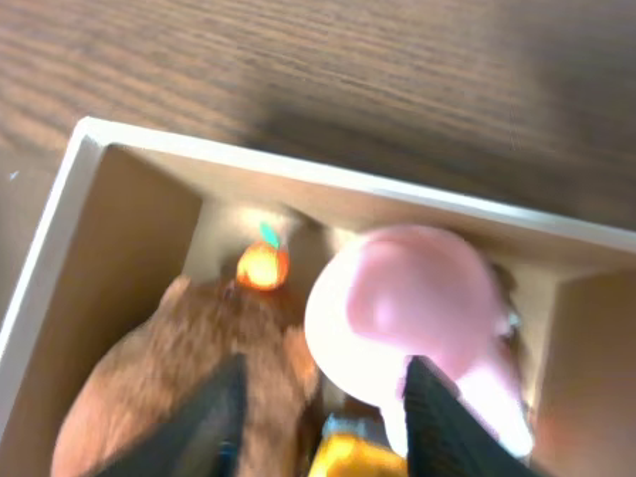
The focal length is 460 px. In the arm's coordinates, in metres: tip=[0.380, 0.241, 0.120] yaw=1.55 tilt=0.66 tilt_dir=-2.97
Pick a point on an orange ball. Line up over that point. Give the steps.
Orange ball: pixel (263, 267)
Spot straight below the gripper: (350, 367)
Offset right in the image ≈ -0.038 m
Offset up in the image ≈ 0.036 m
Image right, in the arm's axes = (cos(yaw), sin(yaw)) = (cos(1.55), sin(1.55)) = (0.021, 1.000)
Image up, in the arm's axes = (-sin(yaw), cos(yaw)) = (-1.000, 0.021)
Move = offset right · image right + offset up · image up = -0.038 · (0.021, 1.000) + 0.036 · (-1.000, 0.021) = (-0.037, -0.037) m
Goal = tip + move = (0.380, 0.241) + (-0.037, -0.037) = (0.343, 0.204) m
Length of the move = √((-0.037)² + (-0.037)²) = 0.052 m
Lined up to begin with (within 0.02 m)? 0.052 ≥ 0.02, so no
